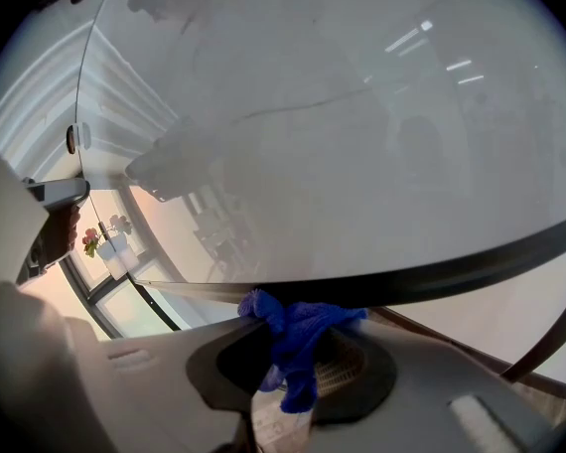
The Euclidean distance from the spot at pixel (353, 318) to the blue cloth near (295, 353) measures 45 mm.
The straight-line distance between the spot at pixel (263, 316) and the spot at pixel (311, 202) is 76 mm.
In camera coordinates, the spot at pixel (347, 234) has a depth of 59 mm.
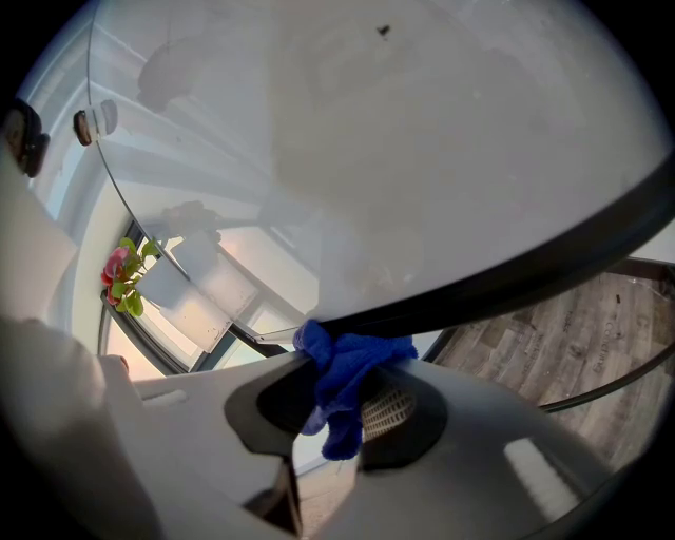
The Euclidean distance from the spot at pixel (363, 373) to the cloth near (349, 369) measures 9 mm.
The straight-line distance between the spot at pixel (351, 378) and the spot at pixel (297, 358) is 33 mm.
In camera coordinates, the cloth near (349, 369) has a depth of 82 mm.
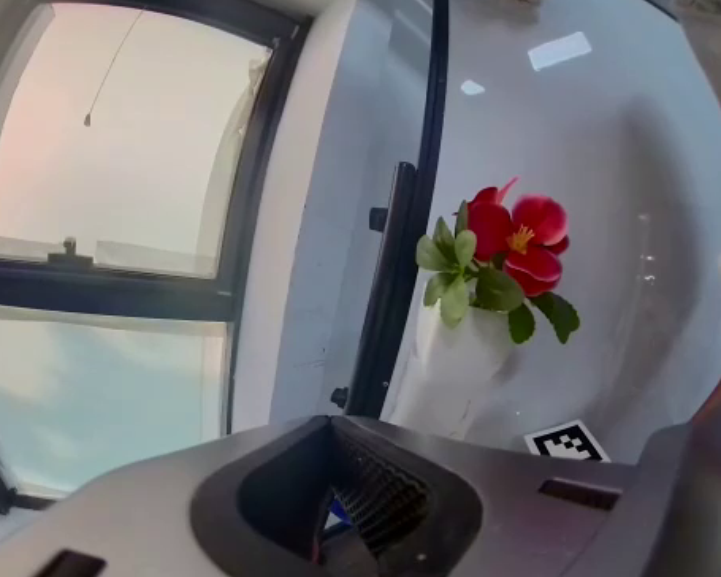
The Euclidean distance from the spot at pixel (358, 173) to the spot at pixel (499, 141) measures 248 mm.
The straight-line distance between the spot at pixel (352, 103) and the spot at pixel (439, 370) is 440 mm.
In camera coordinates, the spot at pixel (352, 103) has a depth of 366 mm.
